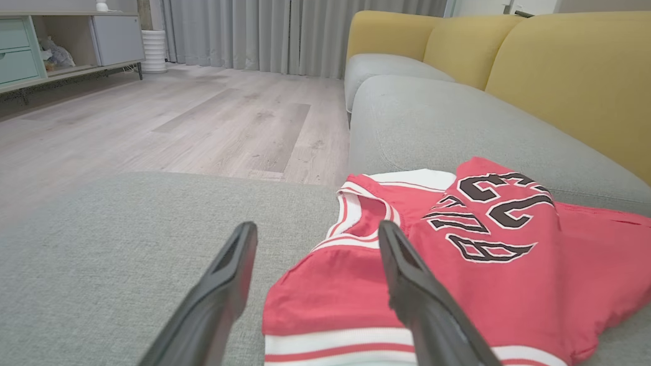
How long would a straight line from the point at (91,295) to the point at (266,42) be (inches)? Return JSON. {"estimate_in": 138.8}
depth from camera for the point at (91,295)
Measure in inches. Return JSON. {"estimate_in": 7.2}
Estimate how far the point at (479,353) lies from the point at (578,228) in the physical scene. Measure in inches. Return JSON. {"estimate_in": 11.1}
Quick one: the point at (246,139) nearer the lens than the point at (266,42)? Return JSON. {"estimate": true}
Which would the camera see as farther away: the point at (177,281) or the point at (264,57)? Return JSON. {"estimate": "point at (264,57)"}
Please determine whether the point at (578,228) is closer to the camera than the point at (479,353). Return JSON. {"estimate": false}
